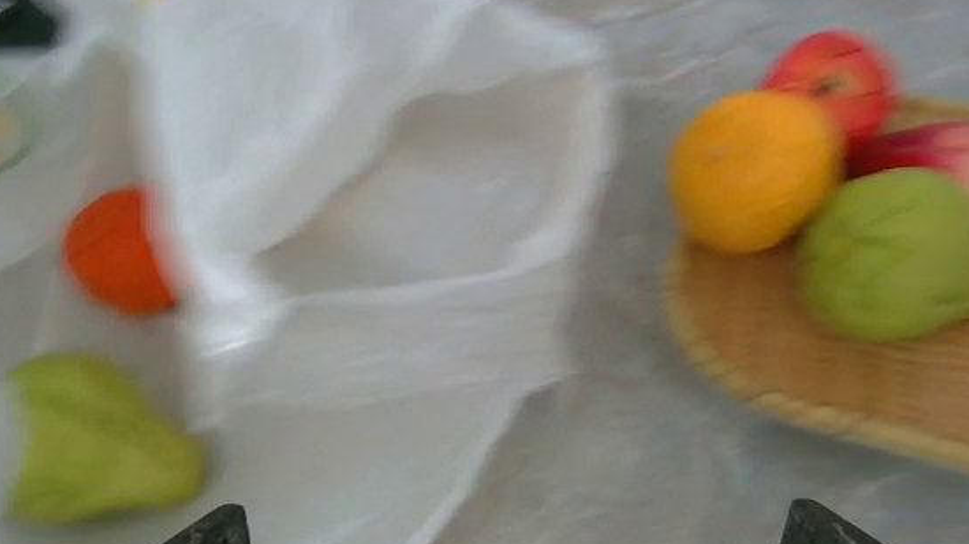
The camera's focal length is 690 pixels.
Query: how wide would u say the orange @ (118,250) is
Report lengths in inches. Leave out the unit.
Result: 1.6
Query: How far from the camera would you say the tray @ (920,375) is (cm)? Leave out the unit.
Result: 28.5
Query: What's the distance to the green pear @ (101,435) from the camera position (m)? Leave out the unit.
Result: 0.272
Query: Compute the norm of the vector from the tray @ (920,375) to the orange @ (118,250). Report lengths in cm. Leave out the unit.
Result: 35.9
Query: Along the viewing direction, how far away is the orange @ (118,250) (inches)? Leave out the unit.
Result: 12.6
